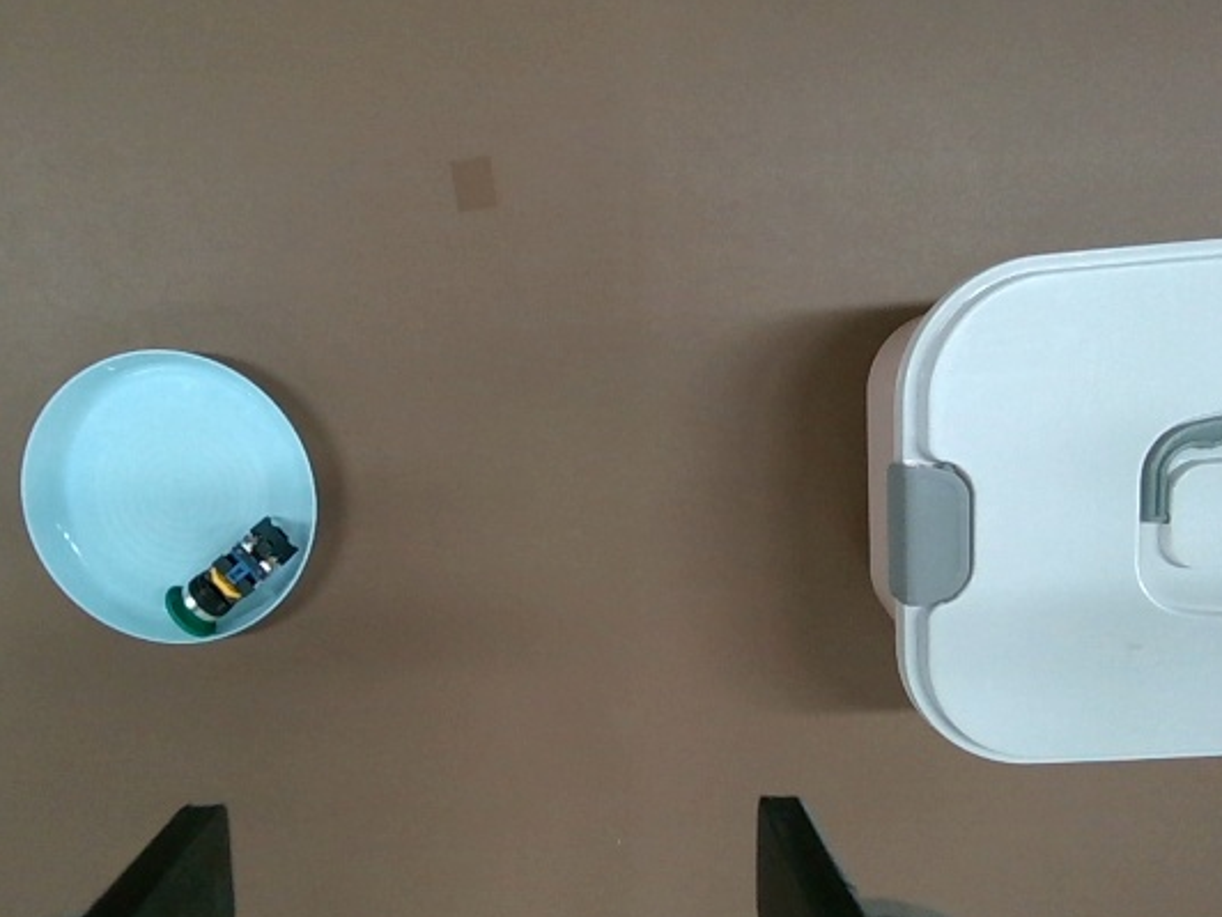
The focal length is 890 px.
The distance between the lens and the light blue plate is 56.6 centimetres.
